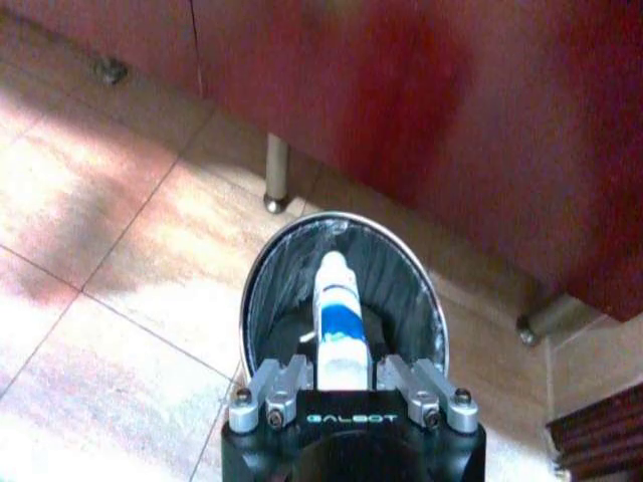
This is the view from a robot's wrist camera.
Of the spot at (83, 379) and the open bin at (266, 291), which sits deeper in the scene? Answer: Of the pair the spot at (83, 379) and the open bin at (266, 291), the one farther out is the spot at (83, 379).
